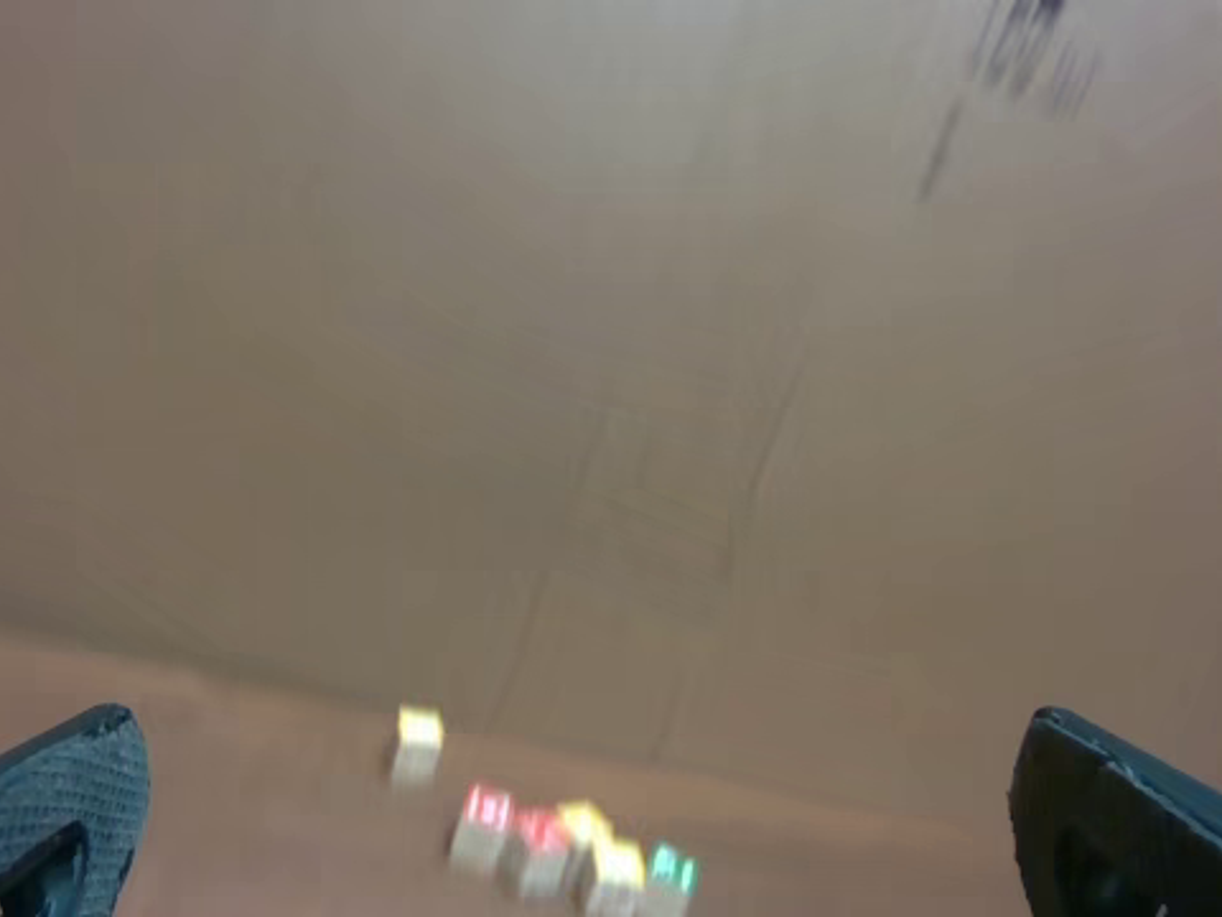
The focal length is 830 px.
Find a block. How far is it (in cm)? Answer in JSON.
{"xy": [416, 752], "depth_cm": 56.2}
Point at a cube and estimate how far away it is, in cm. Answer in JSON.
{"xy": [540, 841], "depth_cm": 48.6}
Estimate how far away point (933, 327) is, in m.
0.680
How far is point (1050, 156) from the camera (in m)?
0.669
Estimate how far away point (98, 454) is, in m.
0.573
